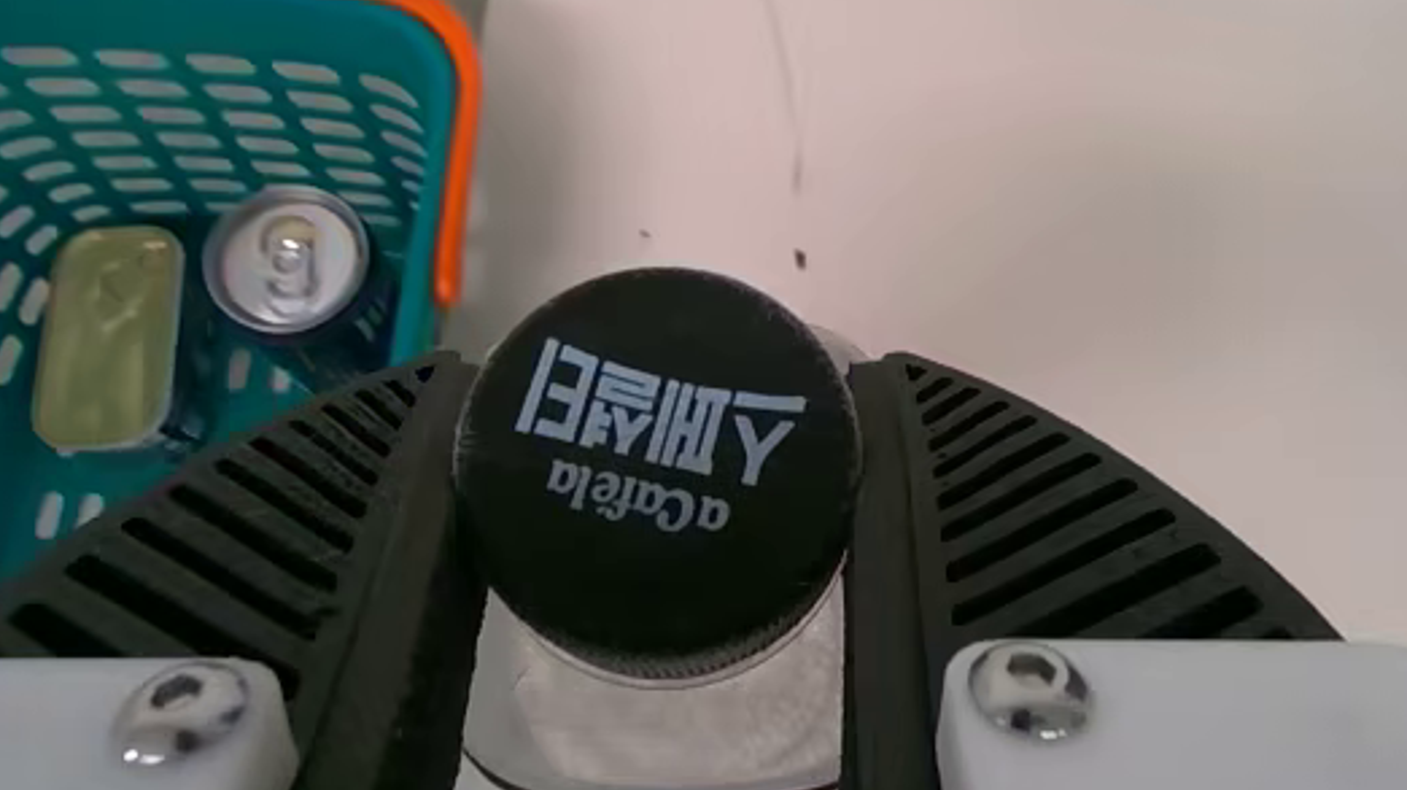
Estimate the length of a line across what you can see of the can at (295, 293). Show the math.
Real size ≈ 5.2 cm
Edge pixels: (240, 331), (370, 245)
Size in the image = sqrt((370 - 240)^2 + (331 - 245)^2) = 156 px
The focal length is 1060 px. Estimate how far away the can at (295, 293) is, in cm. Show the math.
Depth = focal length * real size / size in the image = 1060 * 5.2 / 156 = 35.3 cm
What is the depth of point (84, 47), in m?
0.40
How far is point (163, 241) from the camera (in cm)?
47.1
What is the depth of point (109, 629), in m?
0.08
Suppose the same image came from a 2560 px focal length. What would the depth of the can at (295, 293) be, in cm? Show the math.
Depth = focal length * real size / size in the image = 2560 * 5.2 / 156 = 85.3 cm
